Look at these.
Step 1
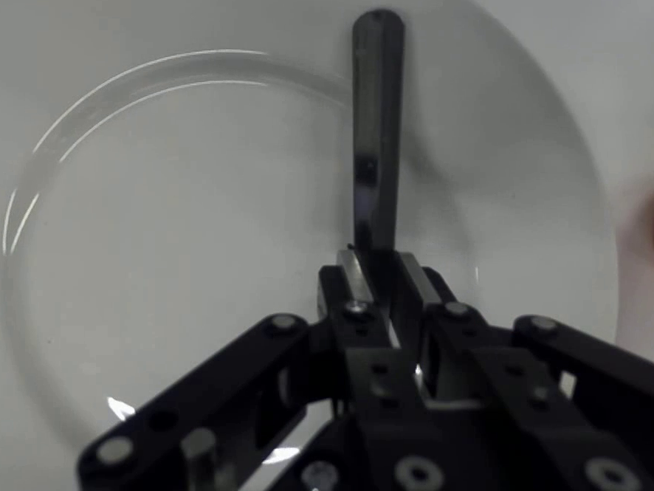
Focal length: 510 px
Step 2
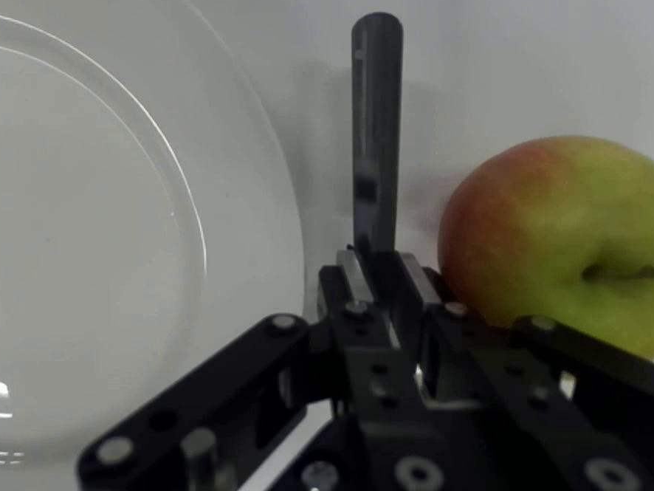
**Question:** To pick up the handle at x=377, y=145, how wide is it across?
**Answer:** About 15 mm

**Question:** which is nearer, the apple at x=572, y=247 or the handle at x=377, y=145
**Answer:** The apple

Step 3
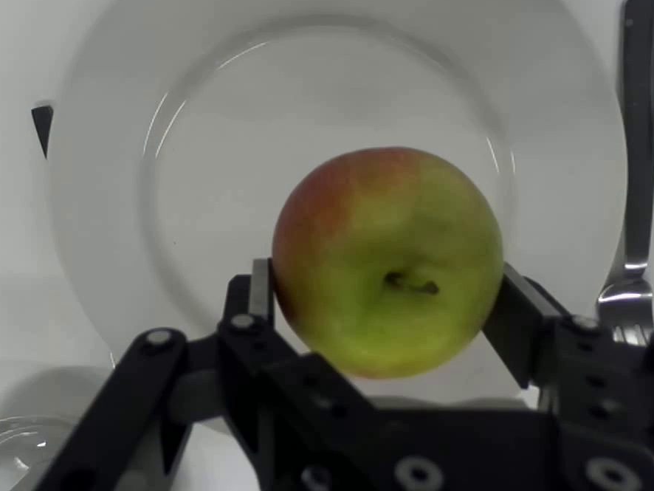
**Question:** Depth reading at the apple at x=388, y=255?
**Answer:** About 133 mm

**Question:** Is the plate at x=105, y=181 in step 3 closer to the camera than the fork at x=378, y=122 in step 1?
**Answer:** No

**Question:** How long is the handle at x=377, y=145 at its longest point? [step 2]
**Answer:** About 77 mm

